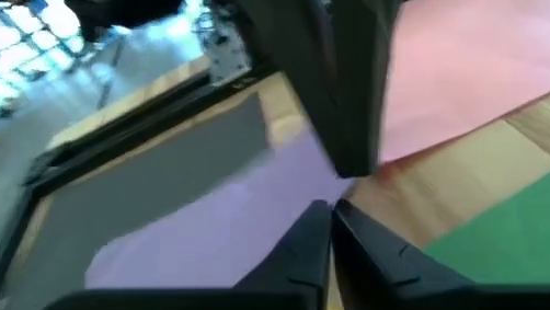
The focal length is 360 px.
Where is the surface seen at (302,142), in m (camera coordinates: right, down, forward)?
(0.026, -0.011, 0.324)

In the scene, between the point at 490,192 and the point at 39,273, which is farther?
the point at 39,273

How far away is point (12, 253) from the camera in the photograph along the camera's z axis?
1.359ft

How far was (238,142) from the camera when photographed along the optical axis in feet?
1.22

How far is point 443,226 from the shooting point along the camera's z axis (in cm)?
21.3

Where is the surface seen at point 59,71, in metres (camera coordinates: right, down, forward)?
(-2.533, -0.984, 4.376)

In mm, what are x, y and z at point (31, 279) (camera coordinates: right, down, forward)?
(-239, 123, 366)

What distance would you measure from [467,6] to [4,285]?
1.821 feet

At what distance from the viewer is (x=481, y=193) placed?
0.21 m

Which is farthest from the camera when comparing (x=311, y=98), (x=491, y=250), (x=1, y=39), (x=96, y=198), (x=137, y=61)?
(x=1, y=39)

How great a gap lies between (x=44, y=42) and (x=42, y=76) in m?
0.43

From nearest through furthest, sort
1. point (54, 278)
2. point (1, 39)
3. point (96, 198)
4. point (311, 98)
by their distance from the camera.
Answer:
1. point (311, 98)
2. point (54, 278)
3. point (96, 198)
4. point (1, 39)

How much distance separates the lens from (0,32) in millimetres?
4155

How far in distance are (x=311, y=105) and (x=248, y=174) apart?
0.827ft

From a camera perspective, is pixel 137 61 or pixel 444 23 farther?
pixel 137 61

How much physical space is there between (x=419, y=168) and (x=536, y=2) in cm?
21.6

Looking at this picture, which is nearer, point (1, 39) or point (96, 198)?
point (96, 198)

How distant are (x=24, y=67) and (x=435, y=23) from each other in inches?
202.99

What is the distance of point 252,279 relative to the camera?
0.06 m

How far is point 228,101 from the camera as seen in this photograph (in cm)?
44.1

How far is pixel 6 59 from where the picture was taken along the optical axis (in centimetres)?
428.6

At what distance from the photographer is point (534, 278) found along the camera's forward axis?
0.17m

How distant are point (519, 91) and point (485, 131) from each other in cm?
4.7
